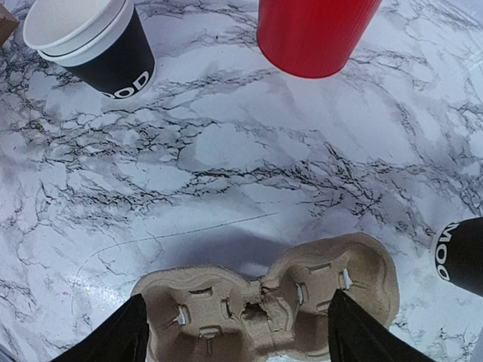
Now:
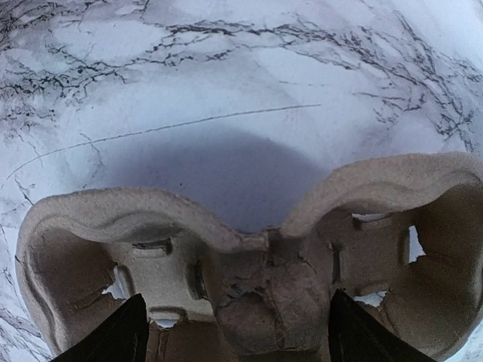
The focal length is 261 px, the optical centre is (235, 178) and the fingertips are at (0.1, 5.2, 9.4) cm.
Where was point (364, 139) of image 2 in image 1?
[303, 227]
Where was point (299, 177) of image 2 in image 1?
[269, 251]
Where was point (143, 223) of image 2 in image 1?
[207, 279]
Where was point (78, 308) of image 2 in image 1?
[163, 328]
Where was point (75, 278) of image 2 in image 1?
[161, 312]
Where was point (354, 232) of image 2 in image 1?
[309, 276]
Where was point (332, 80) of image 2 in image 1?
[284, 198]
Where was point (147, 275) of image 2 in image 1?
[198, 308]
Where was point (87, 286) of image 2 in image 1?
[166, 316]
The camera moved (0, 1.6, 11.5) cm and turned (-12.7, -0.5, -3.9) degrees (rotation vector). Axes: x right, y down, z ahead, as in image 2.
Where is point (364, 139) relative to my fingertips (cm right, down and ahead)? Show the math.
Same point in image 1: (303, 227)
Lens distortion: too large to triangulate
Depth by eye ≈ 11.4 cm
Right of the camera ≈ 6.2 cm
Down from the camera ≈ -1.9 cm
Offset = (right, down, depth) − fingertips = (6.2, -1.9, 11.4) − (0.1, 5.2, 9.4) = (6.1, -7.1, 2.0) cm
Would the fingertips close on that exact spot? no
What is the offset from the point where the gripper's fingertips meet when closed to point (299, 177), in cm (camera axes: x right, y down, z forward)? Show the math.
Same point in image 1: (269, 251)
Lens distortion: small
Corrected for the turn = (269, 251) rotated by (12.7, 0.5, 3.9) degrees = (267, 194)
Shift in x = 267 − 299 = -32 px
Pixels from centre = 267 − 235 = 32 px
Depth = (focal length × move right − pixels from centre × move ahead) ÷ shift = (261 × 0 − 32 × 11.5) ÷ (-32) = (0 − 368) ÷ (-32) = -368 ÷ (-32) = 11.5 cm
Right of the camera = (x − centre x) × depth ÷ focal length = (299 − 235) × 11.5 ÷ 261 = 2.8 cm
Down from the camera = (y − centre y) × depth ÷ focal length = (177 − 178) × 11.5 ÷ 261 = 0.0 cm
Offset = (right, down, depth) − fingertips = (2.8, 0.0, 11.5) − (0.1, 5.2, 9.4) = (2.7, -5.2, 2.1) cm
Would the fingertips close on that exact spot? no
